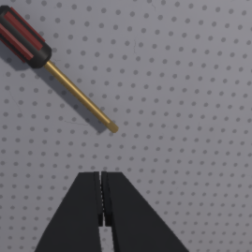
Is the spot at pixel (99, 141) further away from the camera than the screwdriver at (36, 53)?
Yes.
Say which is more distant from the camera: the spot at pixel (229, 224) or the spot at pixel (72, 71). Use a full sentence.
Of the two, the spot at pixel (229, 224) and the spot at pixel (72, 71), the farther is the spot at pixel (229, 224).
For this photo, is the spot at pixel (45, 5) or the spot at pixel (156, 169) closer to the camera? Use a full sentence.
Depth-wise, of the spot at pixel (45, 5) and the spot at pixel (156, 169), the nearer is the spot at pixel (45, 5).
